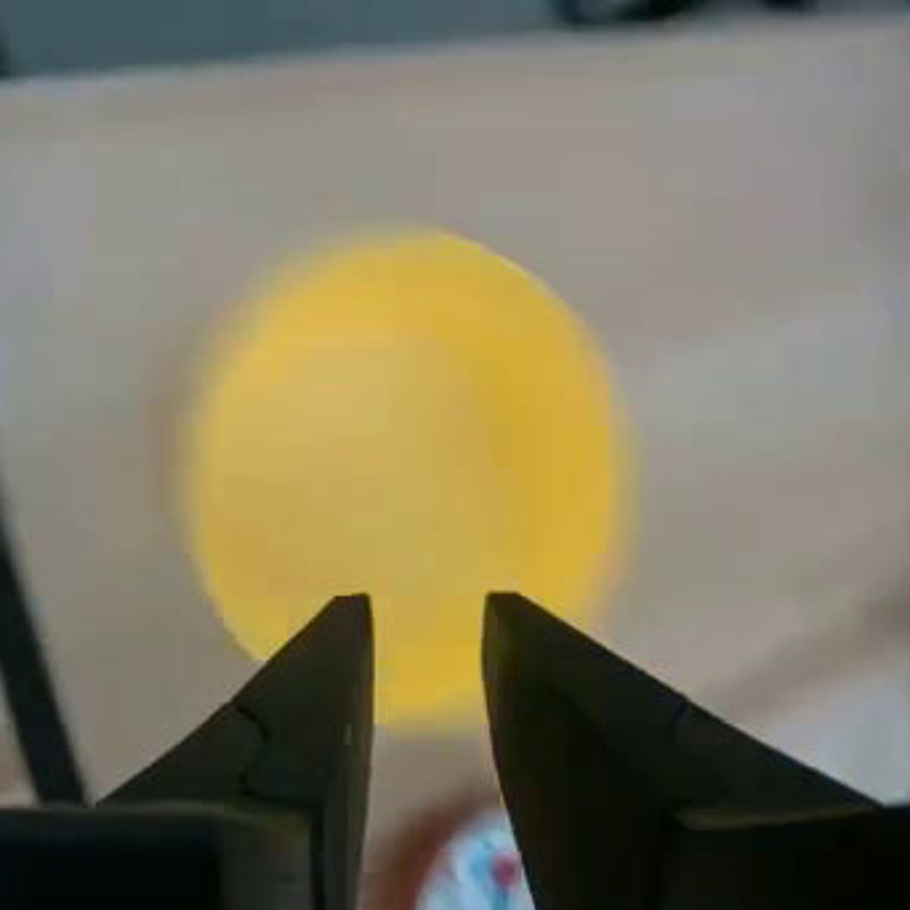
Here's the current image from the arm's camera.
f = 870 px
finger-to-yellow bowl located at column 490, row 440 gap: 11.9cm.
